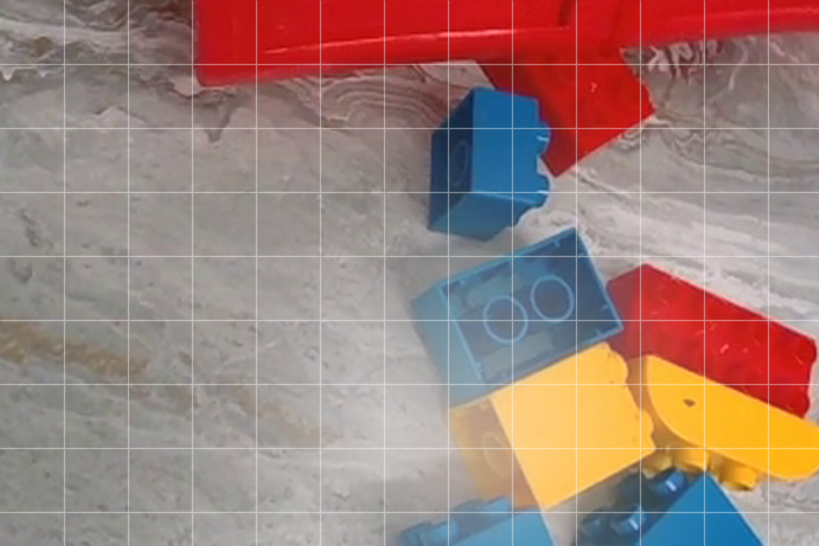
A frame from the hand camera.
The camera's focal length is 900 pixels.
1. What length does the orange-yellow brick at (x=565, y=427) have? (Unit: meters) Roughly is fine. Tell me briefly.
I'd put the orange-yellow brick at (x=565, y=427) at 0.05 m.
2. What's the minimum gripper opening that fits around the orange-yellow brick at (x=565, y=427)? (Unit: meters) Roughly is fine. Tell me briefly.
roughly 0.03 m
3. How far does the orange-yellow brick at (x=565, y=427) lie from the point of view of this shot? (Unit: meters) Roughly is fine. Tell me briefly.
Its depth is about 0.23 m.
